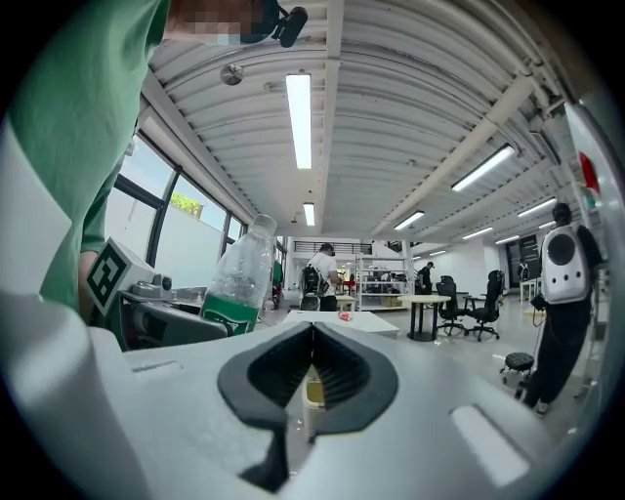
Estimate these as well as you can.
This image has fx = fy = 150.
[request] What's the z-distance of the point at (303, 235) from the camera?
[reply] around 483cm
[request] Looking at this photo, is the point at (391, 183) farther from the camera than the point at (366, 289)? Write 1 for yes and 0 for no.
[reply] 0
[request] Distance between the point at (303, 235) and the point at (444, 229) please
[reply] around 466cm
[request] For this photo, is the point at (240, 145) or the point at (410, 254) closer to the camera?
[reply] the point at (240, 145)
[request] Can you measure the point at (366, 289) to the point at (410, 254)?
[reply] around 195cm
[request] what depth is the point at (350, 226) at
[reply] around 478cm
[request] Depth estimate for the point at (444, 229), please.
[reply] around 376cm
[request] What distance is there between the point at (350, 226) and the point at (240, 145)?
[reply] around 385cm
